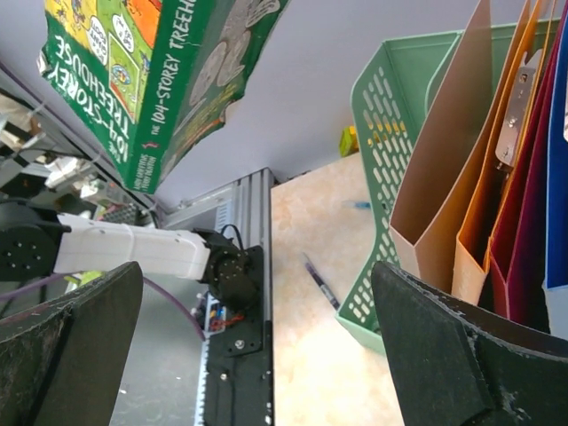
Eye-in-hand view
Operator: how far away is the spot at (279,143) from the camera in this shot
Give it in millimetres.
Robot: Approx. 795 mm.
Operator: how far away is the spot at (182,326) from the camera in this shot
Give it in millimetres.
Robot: Approx. 687 mm.
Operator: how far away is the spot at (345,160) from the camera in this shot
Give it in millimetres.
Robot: Approx. 742 mm.
